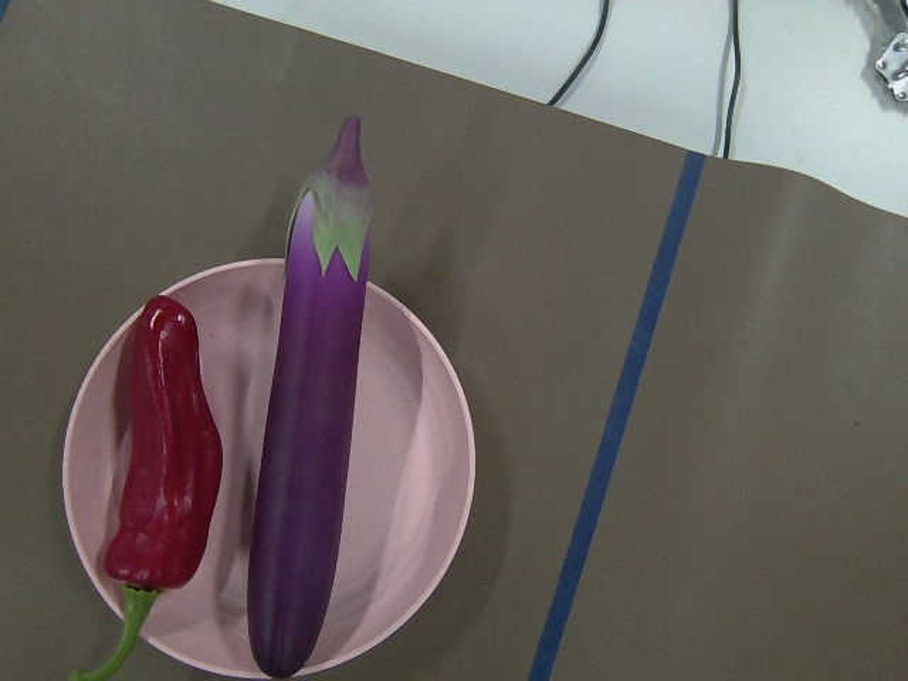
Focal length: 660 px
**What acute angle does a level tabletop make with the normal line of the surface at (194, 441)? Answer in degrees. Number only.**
41

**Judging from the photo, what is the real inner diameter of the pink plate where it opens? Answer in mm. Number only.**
190

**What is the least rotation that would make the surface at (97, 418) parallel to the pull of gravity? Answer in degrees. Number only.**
35

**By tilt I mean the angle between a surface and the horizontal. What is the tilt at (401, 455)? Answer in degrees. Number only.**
5

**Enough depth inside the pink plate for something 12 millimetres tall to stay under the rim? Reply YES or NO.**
YES

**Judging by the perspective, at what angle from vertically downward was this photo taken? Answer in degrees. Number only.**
6

